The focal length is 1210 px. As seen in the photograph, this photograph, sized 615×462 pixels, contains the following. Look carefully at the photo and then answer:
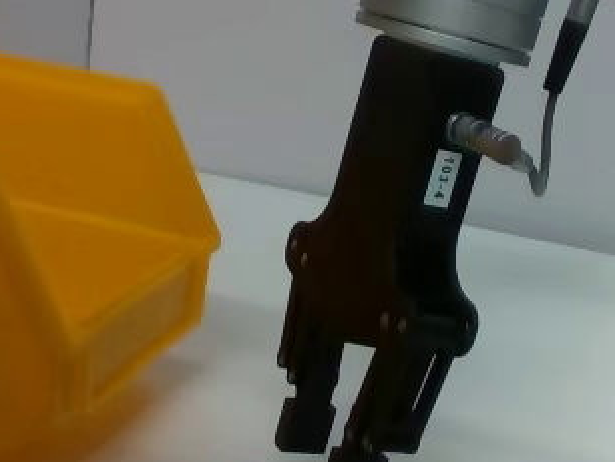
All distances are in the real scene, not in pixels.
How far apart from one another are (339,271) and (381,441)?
5.3cm

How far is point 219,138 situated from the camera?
0.85 metres

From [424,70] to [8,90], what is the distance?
0.23 meters

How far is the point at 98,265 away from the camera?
51.1cm

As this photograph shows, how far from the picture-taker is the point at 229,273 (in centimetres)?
66.1

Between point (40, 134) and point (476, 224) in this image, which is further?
point (476, 224)

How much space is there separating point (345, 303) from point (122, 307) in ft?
0.31

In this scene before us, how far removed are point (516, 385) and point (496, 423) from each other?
0.05 meters

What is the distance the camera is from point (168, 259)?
1.580 ft

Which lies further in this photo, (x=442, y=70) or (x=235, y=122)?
(x=235, y=122)

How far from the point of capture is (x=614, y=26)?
77.8 centimetres

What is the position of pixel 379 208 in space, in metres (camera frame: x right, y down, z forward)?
(0.021, -0.007, 0.357)

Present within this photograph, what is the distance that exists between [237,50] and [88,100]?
33.8 cm

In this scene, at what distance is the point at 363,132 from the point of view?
0.36 meters

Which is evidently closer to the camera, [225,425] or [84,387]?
[84,387]

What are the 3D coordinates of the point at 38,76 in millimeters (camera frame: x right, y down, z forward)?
(-112, -64, 508)

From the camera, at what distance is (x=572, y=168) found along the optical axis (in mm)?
807

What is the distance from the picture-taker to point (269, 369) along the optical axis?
543 millimetres

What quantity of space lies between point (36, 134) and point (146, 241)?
6.6 cm

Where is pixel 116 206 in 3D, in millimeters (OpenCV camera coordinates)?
(-80, -10, 511)

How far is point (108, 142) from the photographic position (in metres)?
0.51

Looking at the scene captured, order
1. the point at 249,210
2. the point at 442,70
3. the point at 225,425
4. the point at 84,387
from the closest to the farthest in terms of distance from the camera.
the point at 442,70
the point at 84,387
the point at 225,425
the point at 249,210

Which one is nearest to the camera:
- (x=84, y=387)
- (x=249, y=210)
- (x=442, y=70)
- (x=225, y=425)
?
(x=442, y=70)
